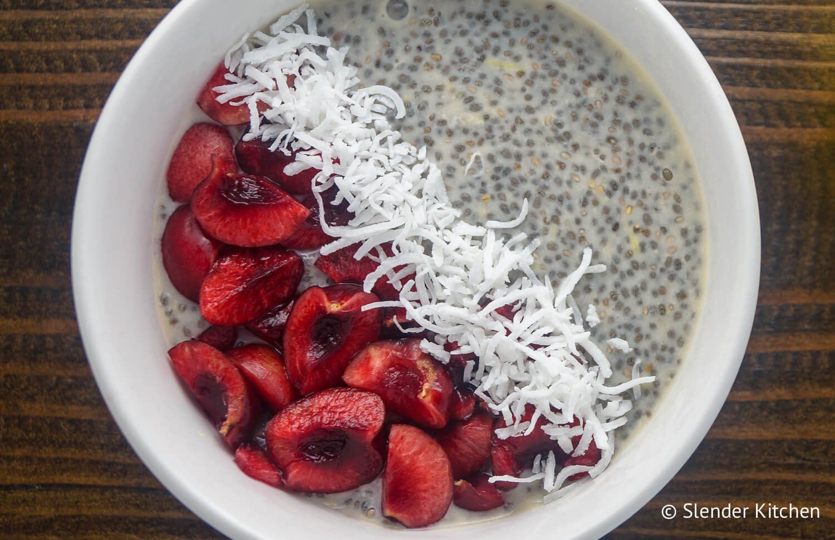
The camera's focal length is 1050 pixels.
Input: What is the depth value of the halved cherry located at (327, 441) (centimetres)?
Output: Roughly 21.3 centimeters.
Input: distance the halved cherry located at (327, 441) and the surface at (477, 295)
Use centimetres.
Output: I get 4.3 centimeters.
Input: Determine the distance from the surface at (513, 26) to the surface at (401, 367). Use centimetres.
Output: roughly 7.6 centimeters
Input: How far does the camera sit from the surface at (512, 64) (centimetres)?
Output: About 22.0 centimeters from the camera.
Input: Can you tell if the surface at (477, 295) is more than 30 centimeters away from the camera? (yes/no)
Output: No.
